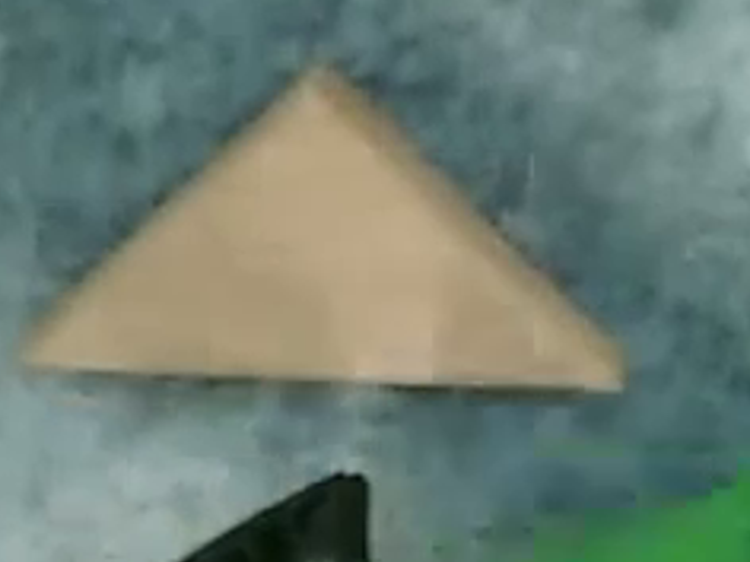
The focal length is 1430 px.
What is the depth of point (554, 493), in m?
0.126
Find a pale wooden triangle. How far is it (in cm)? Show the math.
Location: (328, 271)
Opposite edges: (323, 380), (335, 78)
Size in the image = sqrt((335 - 323)**2 + (380 - 78)**2) = 302 px
Physical size ~ 2.4 cm
Distance = focal length * physical size / size in the image = 1430 * 2.4 / 302 = 11.4 cm
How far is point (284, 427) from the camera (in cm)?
12.4
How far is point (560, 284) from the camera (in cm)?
11.8
